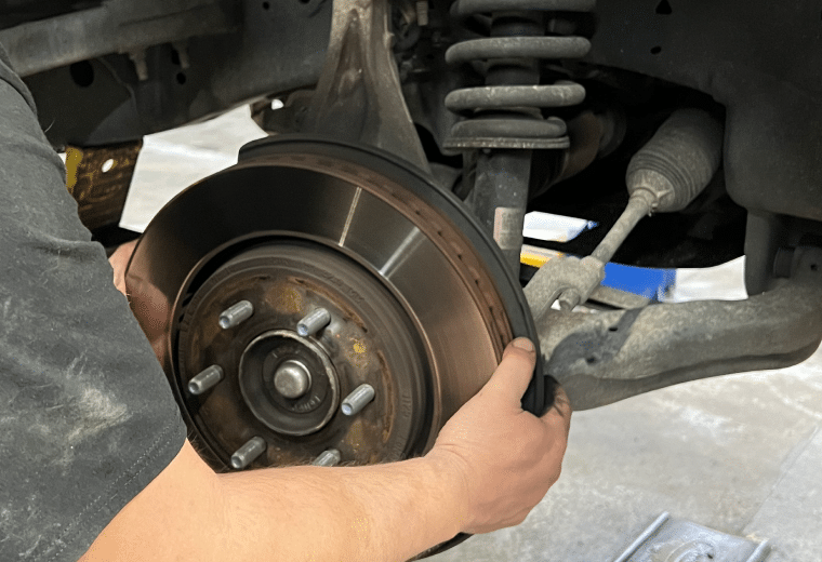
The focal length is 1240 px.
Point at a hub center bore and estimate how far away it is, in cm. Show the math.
Pixel: (289, 383)
Edge pixels: (256, 337), (321, 427)
Size in pixels = sqrt((321 - 256)^2 + (427 - 337)^2) = 111 px
Physical size: about 9.3 cm
Depth = focal length * physical size / size in pixels = 1240 * 9.3 / 111 = 103.9 cm
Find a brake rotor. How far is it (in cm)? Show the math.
Pixel: (334, 272)
Edge pixels: (127, 285), (532, 328)
Size in pixels = sqrt((532 - 127)^2 + (328 - 285)^2) = 407 px
Physical size: about 33.7 cm
Depth = focal length * physical size / size in pixels = 1240 * 33.7 / 407 = 102.7 cm
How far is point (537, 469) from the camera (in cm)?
102.5
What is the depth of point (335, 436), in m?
1.041
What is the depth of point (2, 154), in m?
0.659
